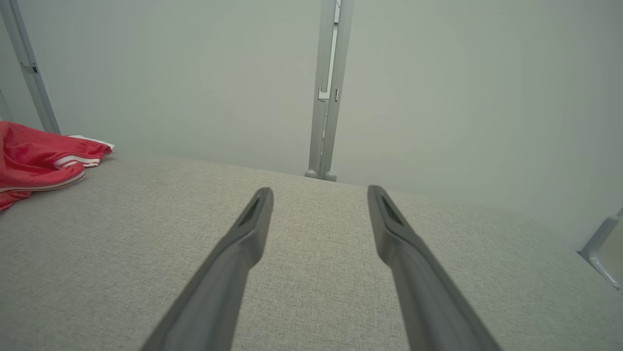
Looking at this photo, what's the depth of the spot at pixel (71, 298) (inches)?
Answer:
I'd estimate 8.5 in.
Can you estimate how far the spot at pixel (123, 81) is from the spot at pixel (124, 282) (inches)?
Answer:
Close to 31.0 in.
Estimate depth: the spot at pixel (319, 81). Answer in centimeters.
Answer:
Maybe 68.0 cm.
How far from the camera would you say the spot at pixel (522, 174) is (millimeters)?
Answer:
The camera is 697 mm from the spot at pixel (522, 174).
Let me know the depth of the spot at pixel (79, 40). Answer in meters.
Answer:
Around 0.718 m.
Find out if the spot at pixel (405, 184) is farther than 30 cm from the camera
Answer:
yes
